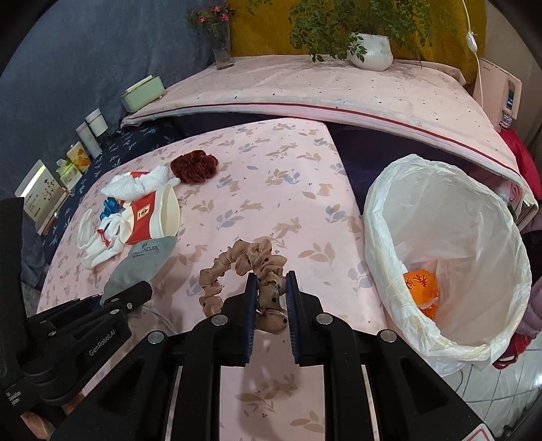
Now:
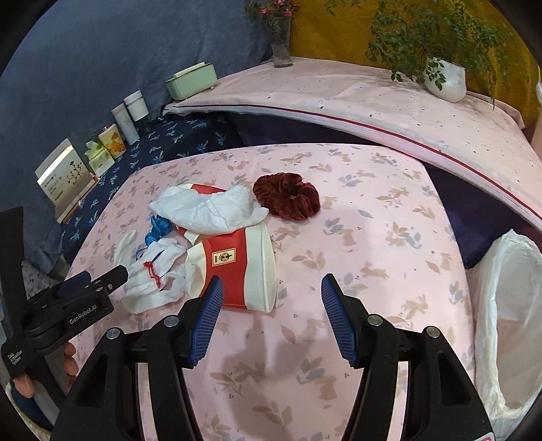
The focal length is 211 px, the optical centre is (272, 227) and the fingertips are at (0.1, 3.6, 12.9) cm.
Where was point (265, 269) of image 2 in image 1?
[161, 210]
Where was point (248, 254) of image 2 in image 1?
[155, 205]
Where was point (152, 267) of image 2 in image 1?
[103, 234]
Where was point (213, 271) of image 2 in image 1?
[137, 223]
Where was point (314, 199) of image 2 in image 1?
[210, 164]
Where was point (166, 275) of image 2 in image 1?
[112, 238]
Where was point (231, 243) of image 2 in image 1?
[147, 201]
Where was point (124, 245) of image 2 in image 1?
[84, 220]
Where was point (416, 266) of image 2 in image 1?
[291, 197]
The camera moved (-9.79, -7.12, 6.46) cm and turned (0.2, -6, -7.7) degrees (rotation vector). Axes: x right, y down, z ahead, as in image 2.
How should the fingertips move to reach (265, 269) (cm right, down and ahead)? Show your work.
In image 1: (161, 210)
Lens distortion: too large to triangulate
Estimated depth ≈ 17.5 cm
Right of the camera = (x - centre x) · depth / focal length = (265 - 272) · 17.5 / 211 = -0.6 cm
Down from the camera = (y - centre y) · depth / focal length = (269 - 227) · 17.5 / 211 = 3.5 cm
Offset = (right, down, depth) - fingertips = (-0.6, 3.5, 17.5) - (0.1, 3.6, 12.9) = (-0.7, -0.1, 4.6) cm
If I closed now, would that point be between the fingertips? no
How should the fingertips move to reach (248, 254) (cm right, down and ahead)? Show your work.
In image 1: (155, 205)
Lens distortion: too large to triangulate
Estimated depth ≈ 19.1 cm
Right of the camera = (x - centre x) · depth / focal length = (248 - 272) · 19.1 / 211 = -2.2 cm
Down from the camera = (y - centre y) · depth / focal length = (254 - 227) · 19.1 / 211 = 2.4 cm
Offset = (right, down, depth) - fingertips = (-2.2, 2.4, 19.1) - (0.1, 3.6, 12.9) = (-2.3, -1.2, 6.2) cm
If I closed now, would that point be between the fingertips? no
